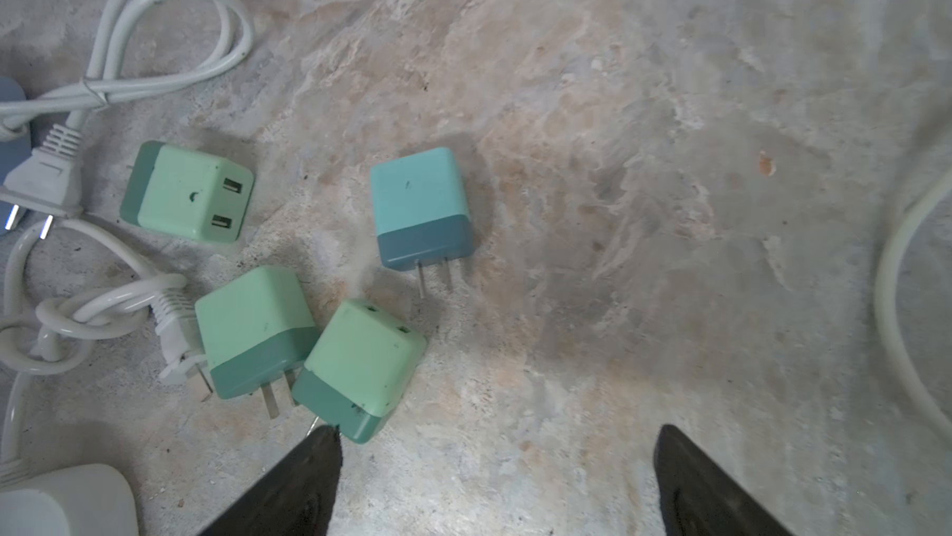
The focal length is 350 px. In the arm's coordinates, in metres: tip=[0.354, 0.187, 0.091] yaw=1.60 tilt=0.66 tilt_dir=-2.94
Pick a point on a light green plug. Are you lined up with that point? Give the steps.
Light green plug: at (188, 189)
Spot straight below the gripper: (505, 387)
Gap right in the picture ≈ -0.149 m
Gap up in the picture ≈ 0.088 m
Picture right, in the arm's axes = (cos(yaw), sin(yaw)) = (cos(1.60), sin(1.60)) = (-0.029, 1.000)
Picture up, in the arm's axes = (-sin(yaw), cos(yaw)) = (-1.000, -0.029)
Move = gap right × picture right + gap up × picture up = -0.149 × (-0.029, 1.000) + 0.088 × (-1.000, -0.029) = (-0.084, -0.152) m
Target = tip + move = (0.354, 0.187) + (-0.084, -0.152) = (0.270, 0.035) m
Distance to move = √((-0.084)² + (-0.152)²) = 0.174 m
Lined up (within 0.02 m)? 0.174 ≥ 0.02, so no
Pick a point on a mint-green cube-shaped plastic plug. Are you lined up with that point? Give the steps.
Mint-green cube-shaped plastic plug: at (364, 358)
Spot straight below the gripper: (505, 387)
Gap right in the picture ≈ -0.058 m
Gap up in the picture ≈ 0.015 m
Picture right, in the arm's axes = (cos(yaw), sin(yaw)) = (cos(1.60), sin(1.60)) = (-0.029, 1.000)
Picture up, in the arm's axes = (-sin(yaw), cos(yaw)) = (-1.000, -0.029)
Move = gap right × picture right + gap up × picture up = -0.058 × (-0.029, 1.000) + 0.015 × (-1.000, -0.029) = (-0.013, -0.058) m
Target = tip + move = (0.354, 0.187) + (-0.013, -0.058) = (0.341, 0.129) m
Distance to move = √((-0.013)² + (-0.058)²) = 0.059 m
Lined up (within 0.02 m)? 0.059 ≥ 0.02, so no
